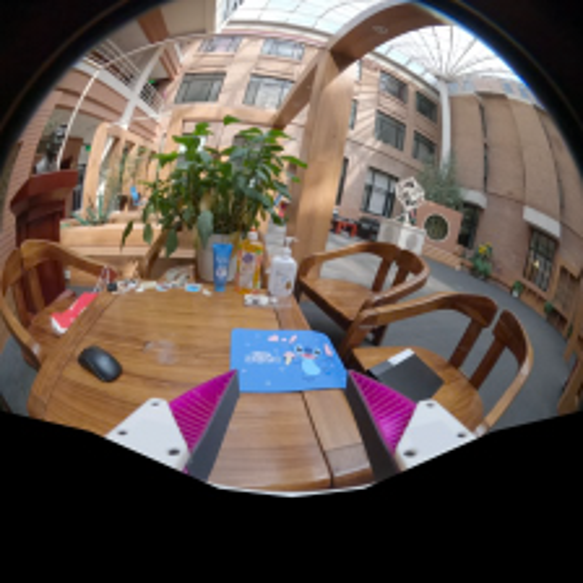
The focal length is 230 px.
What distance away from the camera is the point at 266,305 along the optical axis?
27.02 inches

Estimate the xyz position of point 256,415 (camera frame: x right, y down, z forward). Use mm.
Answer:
(-59, 205, 334)

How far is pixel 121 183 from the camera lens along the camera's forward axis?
424.3 centimetres

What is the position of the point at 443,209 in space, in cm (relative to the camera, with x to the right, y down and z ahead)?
(529.7, -283.6, 624.9)

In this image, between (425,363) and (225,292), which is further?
(425,363)

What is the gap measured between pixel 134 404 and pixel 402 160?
29.626 feet

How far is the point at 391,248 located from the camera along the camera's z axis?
1447 millimetres

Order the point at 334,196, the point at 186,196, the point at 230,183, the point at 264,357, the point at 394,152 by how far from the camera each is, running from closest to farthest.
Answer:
the point at 264,357 < the point at 186,196 < the point at 230,183 < the point at 334,196 < the point at 394,152

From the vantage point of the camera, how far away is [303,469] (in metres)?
0.25

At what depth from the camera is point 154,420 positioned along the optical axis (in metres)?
0.07

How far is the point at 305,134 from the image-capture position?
1593mm

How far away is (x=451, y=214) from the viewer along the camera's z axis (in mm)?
6121

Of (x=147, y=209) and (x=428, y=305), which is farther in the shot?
(x=147, y=209)

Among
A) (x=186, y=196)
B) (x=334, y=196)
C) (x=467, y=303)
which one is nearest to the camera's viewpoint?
(x=467, y=303)

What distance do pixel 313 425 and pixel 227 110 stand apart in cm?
522.4

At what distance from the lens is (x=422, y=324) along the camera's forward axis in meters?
2.07

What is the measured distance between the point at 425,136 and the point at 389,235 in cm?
542.3

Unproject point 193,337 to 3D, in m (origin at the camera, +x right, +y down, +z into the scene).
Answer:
(-0.228, 0.108, 0.489)

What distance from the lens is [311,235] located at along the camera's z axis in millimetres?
1841

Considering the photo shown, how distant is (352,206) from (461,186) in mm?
4343

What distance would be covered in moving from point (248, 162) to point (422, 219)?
7.81m

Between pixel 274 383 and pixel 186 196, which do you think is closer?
pixel 274 383

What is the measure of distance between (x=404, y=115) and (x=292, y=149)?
15.416ft
